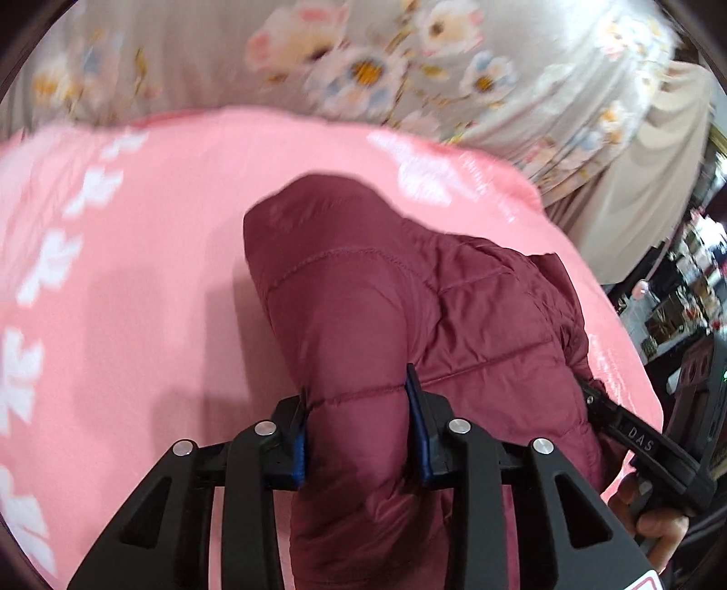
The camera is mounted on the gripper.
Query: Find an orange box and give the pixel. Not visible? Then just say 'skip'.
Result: skip
Query: If you measured straight from the spot at 470,125 to the jacket near 455,318 with a ruler, what would you get? Not visible? Then just say 'skip'.
Result: 71.8cm
